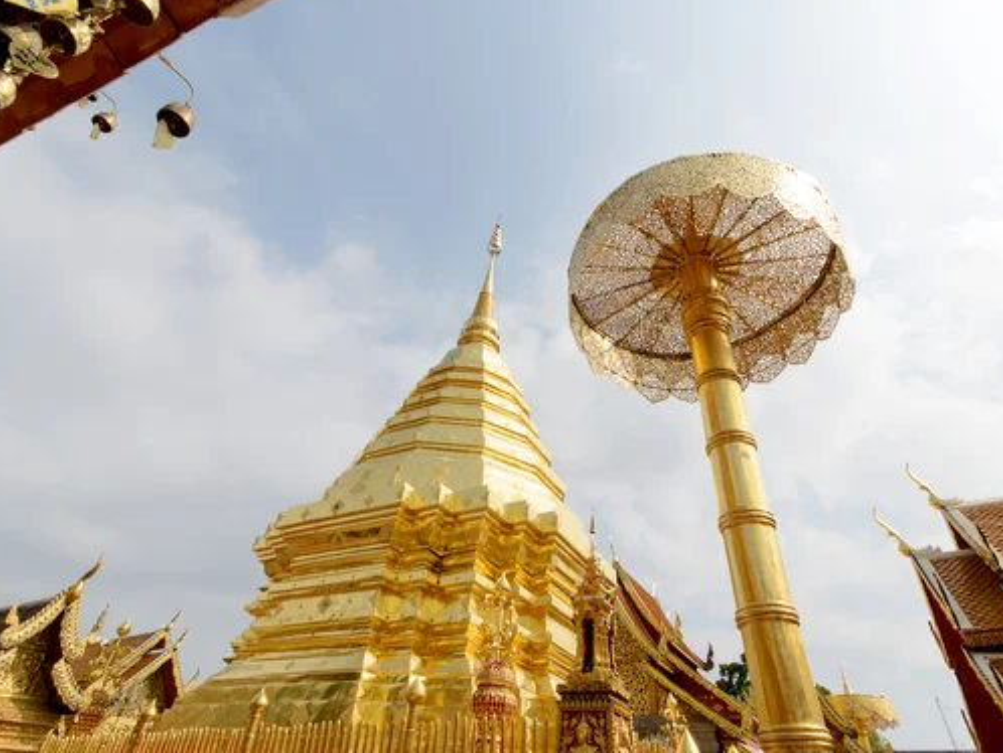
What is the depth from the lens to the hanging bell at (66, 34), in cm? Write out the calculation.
Opposite edges: (40, 34), (94, 34)
Actual size across the view ≈ 17.4 cm
Size in the image = 94 - 40 = 54 px
Focal length ≈ 620 px
Distance = focal length × actual size / size in the image = 620 × 17.4 / 54 = 199.8 cm
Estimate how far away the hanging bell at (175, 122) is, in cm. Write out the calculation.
Opposite edges: (171, 102), (171, 148)
Actual size across the view ≈ 20.6 cm
Size in the image = 148 - 102 = 46 px
Distance = focal length × actual size / size in the image = 620 × 20.6 / 46 = 277.7 cm
